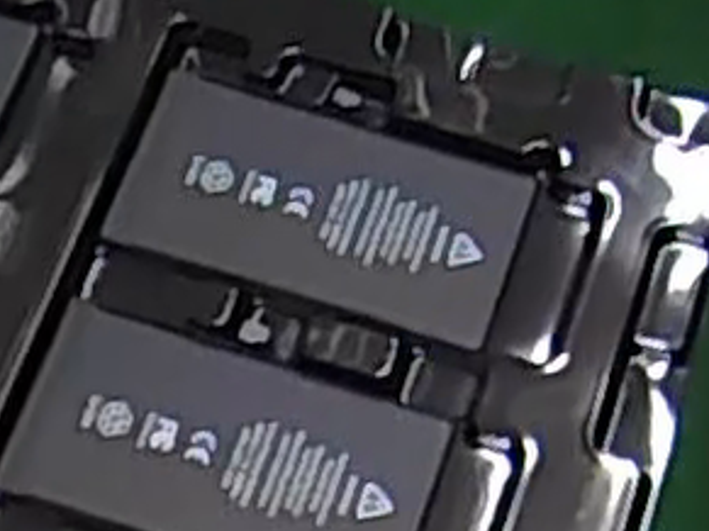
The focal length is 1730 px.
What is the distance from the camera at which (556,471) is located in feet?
1.177

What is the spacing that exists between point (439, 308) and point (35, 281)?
8.9cm

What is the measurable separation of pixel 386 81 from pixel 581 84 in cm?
4.4

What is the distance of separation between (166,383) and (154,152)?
0.055 meters

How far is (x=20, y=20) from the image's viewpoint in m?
0.403

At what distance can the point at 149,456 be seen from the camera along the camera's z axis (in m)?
0.365

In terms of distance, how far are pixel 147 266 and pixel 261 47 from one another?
0.187 ft

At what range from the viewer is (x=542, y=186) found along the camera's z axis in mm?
380

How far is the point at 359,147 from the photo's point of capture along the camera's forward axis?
386 mm

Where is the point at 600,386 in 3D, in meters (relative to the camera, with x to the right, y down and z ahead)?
(0.052, 0.026, 0.363)

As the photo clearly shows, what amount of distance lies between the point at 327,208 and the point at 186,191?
0.105 feet

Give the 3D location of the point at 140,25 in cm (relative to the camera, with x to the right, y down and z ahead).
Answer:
(-4.9, -5.5, 40.0)

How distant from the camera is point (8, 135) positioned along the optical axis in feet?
1.290

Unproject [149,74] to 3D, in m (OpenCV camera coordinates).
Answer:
(-0.046, -0.043, 0.395)

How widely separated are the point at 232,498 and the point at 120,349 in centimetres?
4.1

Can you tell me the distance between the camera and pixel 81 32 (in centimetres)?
40.2

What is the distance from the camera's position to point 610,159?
378mm

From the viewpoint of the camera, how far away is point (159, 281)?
379mm
